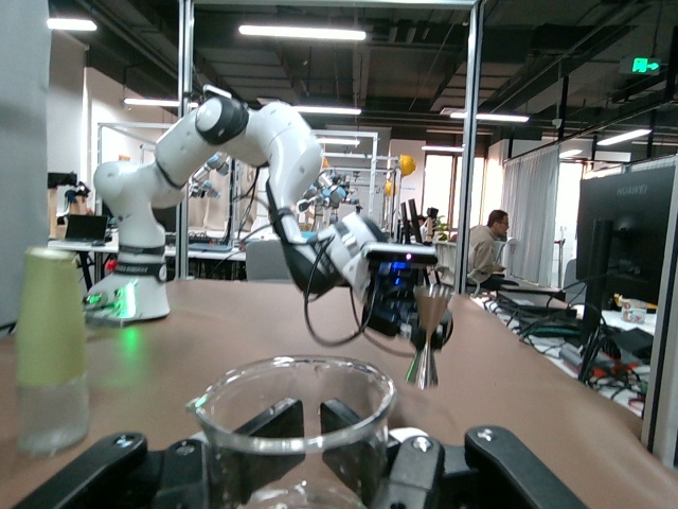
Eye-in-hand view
**Question:** Please report the distance between the lens and the cup seen at [429, 328]. Answer in cm.
**Answer:** ~54.9 cm

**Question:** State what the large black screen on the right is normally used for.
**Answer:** Displaying a computer's output

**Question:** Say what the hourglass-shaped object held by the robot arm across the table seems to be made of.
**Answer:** It seems to be made of shiny metal.

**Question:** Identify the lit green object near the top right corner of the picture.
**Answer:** It is an emergency exit sign.

